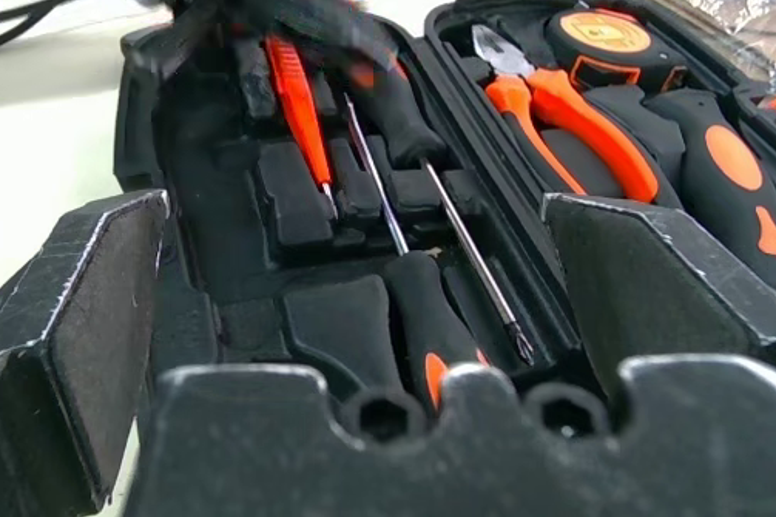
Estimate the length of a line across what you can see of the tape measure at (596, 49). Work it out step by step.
Physical size ≈ 6.1 cm
Edges: (552, 47), (678, 53)
Size in the image = √((678 - 552)² + (53 - 47)²) = 126 px
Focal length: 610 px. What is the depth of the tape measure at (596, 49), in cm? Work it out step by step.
Distance = focal length · physical size / size in the image = 610 · 6.1 / 126 = 29.5 cm
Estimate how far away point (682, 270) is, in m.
0.066
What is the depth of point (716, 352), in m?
0.062
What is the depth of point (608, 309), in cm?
8.3
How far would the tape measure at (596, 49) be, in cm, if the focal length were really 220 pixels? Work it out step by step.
Distance = focal length · physical size / size in the image = 220 · 6.1 / 126 = 10.7 cm
